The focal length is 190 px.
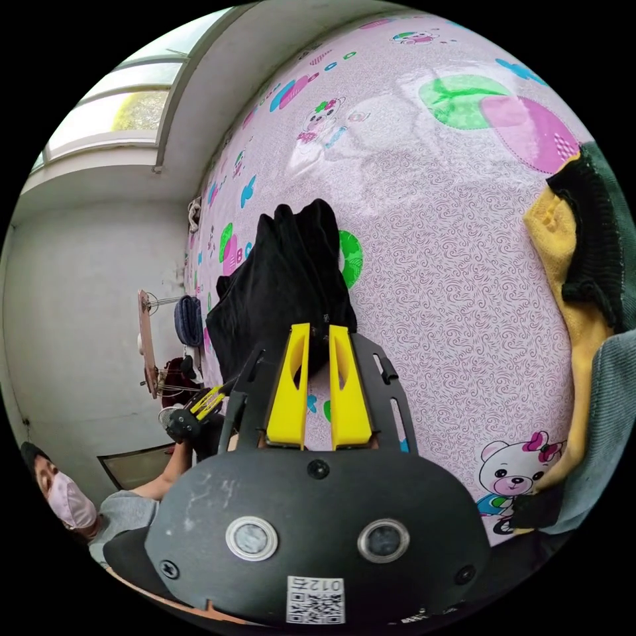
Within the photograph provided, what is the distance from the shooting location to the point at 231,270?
2.407 ft

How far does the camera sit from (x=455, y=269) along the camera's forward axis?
196mm

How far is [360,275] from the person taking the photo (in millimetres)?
300

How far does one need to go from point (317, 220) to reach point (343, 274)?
0.343 feet

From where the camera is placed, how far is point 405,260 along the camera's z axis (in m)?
0.24

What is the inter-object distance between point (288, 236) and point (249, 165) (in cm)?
69.9

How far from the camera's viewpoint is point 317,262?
0.987 feet

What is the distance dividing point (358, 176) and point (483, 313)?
30.7cm

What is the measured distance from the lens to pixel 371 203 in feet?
0.88

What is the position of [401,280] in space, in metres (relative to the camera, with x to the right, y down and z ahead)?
(0.118, -0.066, 0.251)

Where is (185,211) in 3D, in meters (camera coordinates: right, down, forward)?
(-2.009, -1.713, 2.020)

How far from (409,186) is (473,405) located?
1.076 ft

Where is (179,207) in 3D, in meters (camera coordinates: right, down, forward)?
(-2.072, -1.749, 1.946)

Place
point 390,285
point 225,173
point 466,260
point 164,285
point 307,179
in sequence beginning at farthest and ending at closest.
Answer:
point 164,285
point 225,173
point 307,179
point 390,285
point 466,260

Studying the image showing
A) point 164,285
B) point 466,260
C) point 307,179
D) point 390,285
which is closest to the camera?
point 466,260

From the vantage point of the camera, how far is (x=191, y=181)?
158.1cm

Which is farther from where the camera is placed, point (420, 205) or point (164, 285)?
point (164, 285)

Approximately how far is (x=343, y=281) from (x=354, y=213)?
0.13 meters

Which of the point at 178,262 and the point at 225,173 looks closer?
the point at 225,173

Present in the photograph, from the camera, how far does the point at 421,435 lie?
238 millimetres

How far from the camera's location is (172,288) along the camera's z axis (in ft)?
6.83

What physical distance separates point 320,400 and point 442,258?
355mm

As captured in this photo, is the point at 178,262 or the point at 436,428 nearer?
the point at 436,428
